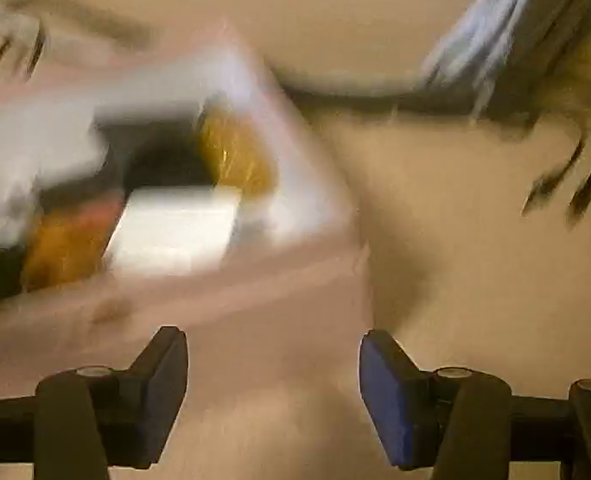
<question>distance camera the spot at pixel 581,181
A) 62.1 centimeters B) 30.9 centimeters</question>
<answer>B)</answer>
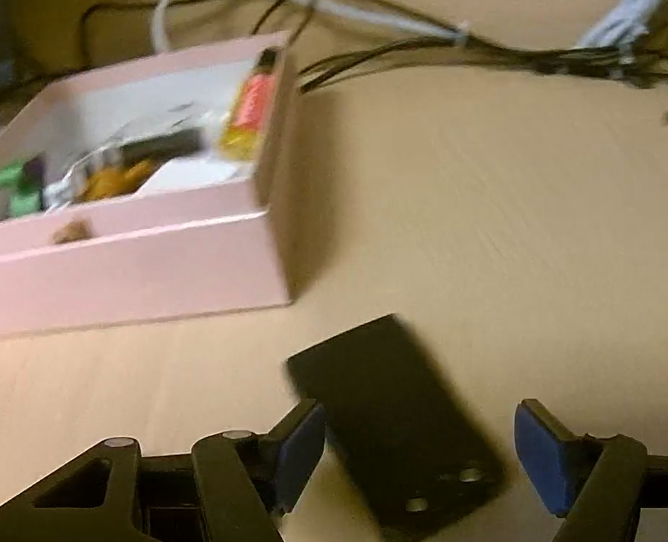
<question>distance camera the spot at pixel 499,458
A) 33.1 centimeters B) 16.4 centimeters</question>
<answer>B)</answer>
